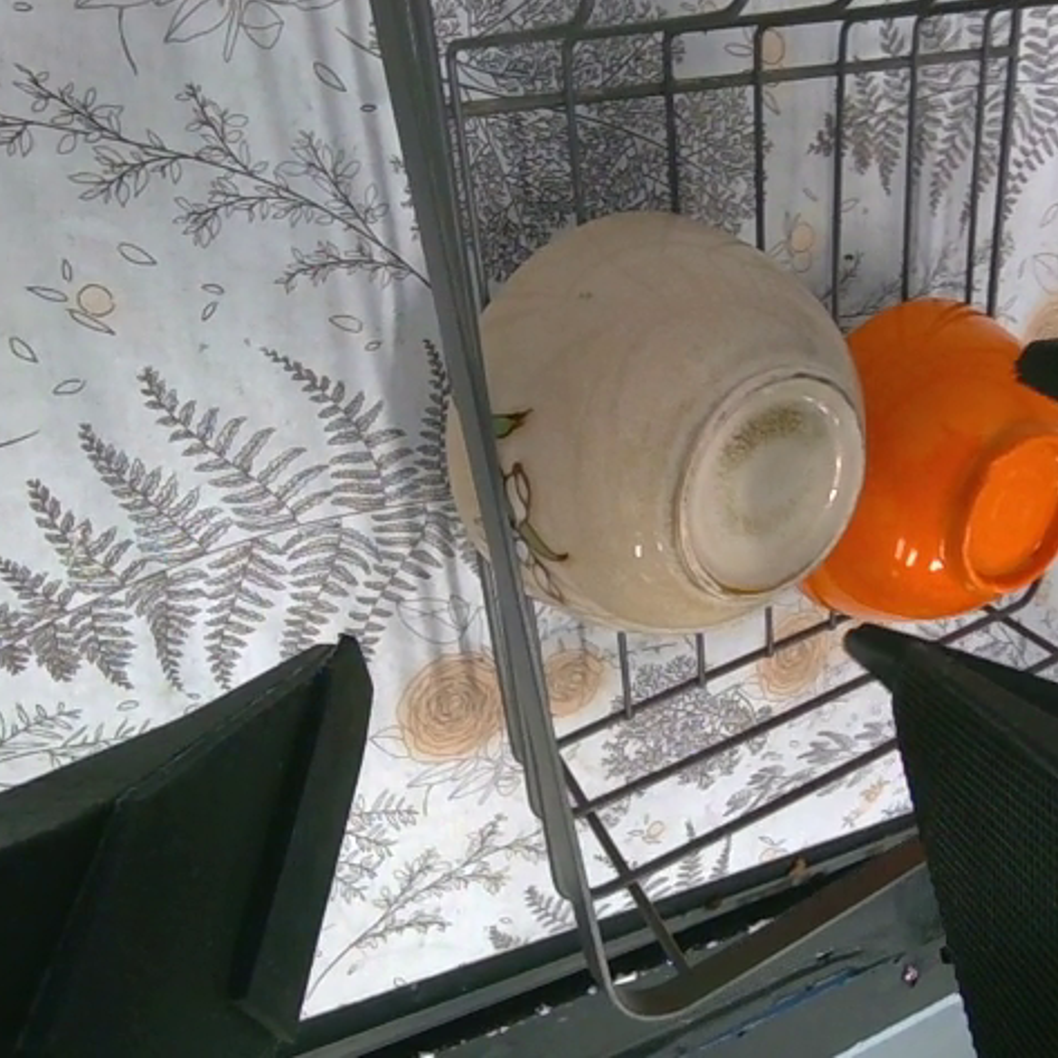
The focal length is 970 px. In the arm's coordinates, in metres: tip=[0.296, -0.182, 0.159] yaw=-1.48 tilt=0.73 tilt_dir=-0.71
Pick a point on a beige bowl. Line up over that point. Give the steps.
Beige bowl: at (672, 421)
Going straight down, the gripper lands at: (517, 567)
Error right in the image ≈ 0.052 m
Error up in the image ≈ 0.013 m
Image right, in the arm's axes = (cos(yaw), sin(yaw)) = (cos(-1.48), sin(-1.48)) = (0.091, -0.996)
Image up, in the arm's axes = (-sin(yaw), cos(yaw)) = (0.996, 0.091)
Move = error right * image right + error up * image up = 0.052 * (0.091, -0.996) + 0.013 * (0.996, 0.091) = (0.018, -0.051) m
Target = tip + move = (0.296, -0.182) + (0.018, -0.051) = (0.314, -0.233) m
Distance to move = sqrt(0.018^2 + (-0.051)^2) = 0.054 m
Lined up to begin with (within 0.02 m)? 0.054 >= 0.02, so no
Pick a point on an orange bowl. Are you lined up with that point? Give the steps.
Orange bowl: at (949, 459)
Going straight down, the gripper lands at: (517, 567)
Error right in the image ≈ 0.165 m
Error up in the image ≈ -0.018 m (as if seen from straight overhead; perspective puts the point's pixel above the landing spot)
Image right, in the arm's axes = (cos(yaw), sin(yaw)) = (cos(-1.48), sin(-1.48)) = (0.091, -0.996)
Image up, in the arm's axes = (-sin(yaw), cos(yaw)) = (0.996, 0.091)
Move = error right * image right + error up * image up = 0.165 * (0.091, -0.996) + (-0.018) * (0.996, 0.091) = (-0.003, -0.166) m
Target = tip + move = (0.296, -0.182) + (-0.003, -0.166) = (0.293, -0.348) m
Distance to move = sqrt((-0.003)^2 + (-0.166)^2) = 0.166 m
Lined up (within 0.02 m)? 0.166 >= 0.02, so no
